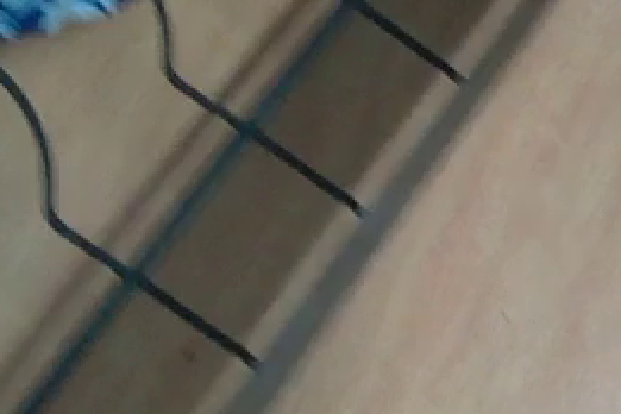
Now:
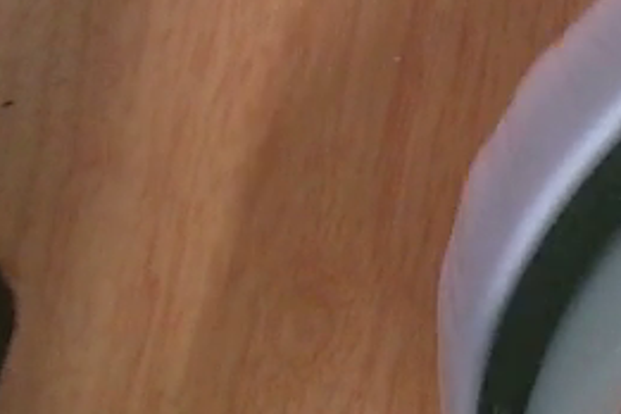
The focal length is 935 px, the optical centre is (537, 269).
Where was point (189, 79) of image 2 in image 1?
out of view
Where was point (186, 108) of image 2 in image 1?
out of view
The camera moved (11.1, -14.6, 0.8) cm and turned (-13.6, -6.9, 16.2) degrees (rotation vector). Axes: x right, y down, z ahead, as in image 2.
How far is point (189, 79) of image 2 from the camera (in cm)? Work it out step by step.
Same point in image 1: out of view, so can't triangulate
Depth by eye ≈ 20.0 cm
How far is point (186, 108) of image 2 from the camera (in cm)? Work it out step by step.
Same point in image 1: out of view, so can't triangulate
Depth by eye ≈ 20.0 cm
